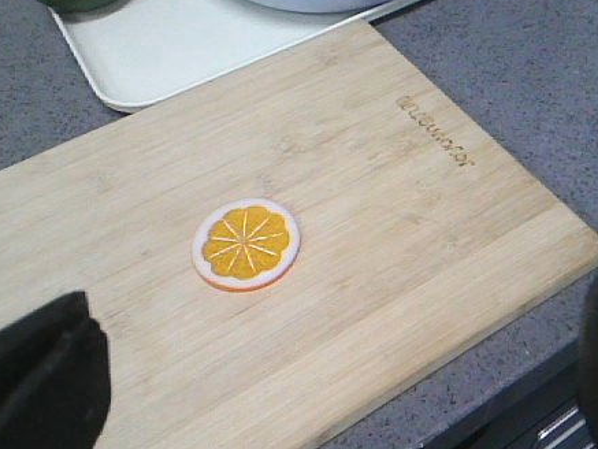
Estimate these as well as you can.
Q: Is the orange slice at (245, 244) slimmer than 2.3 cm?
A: no
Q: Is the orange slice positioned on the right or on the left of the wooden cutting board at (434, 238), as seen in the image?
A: left
